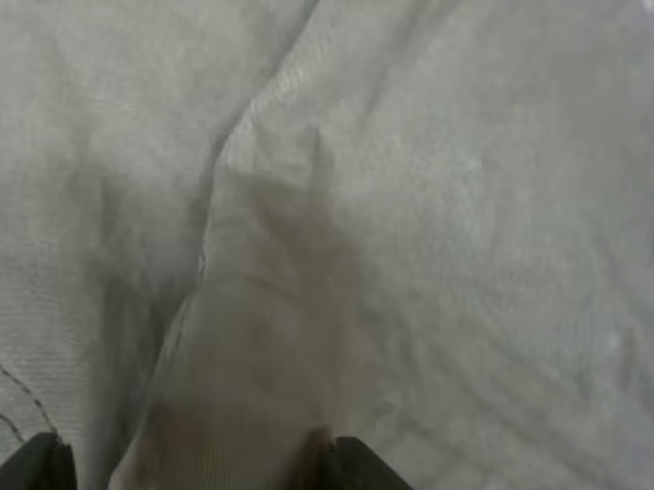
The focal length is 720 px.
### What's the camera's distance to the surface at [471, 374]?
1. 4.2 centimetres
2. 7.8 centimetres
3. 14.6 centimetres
3

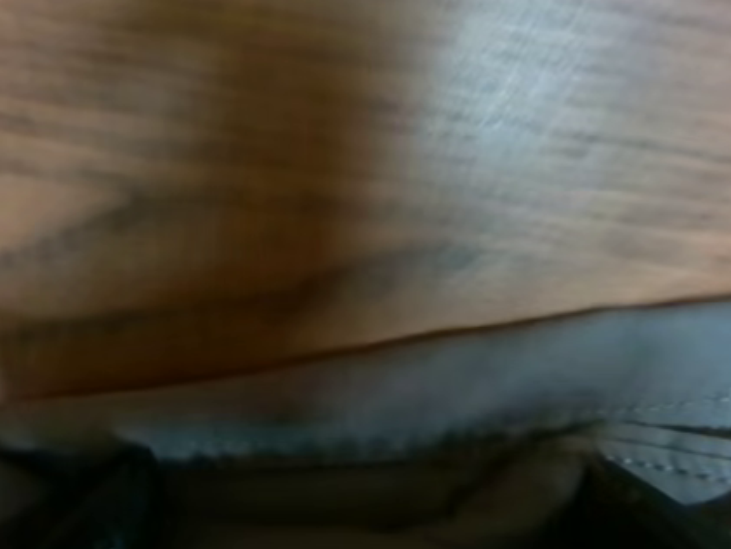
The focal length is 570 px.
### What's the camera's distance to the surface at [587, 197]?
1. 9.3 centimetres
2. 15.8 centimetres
1

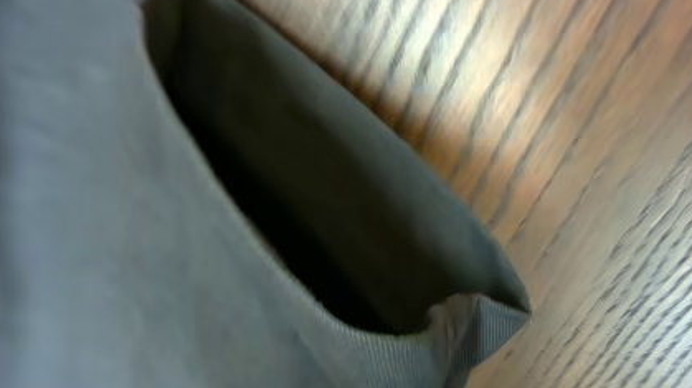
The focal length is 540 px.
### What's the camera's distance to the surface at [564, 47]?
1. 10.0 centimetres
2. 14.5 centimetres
2

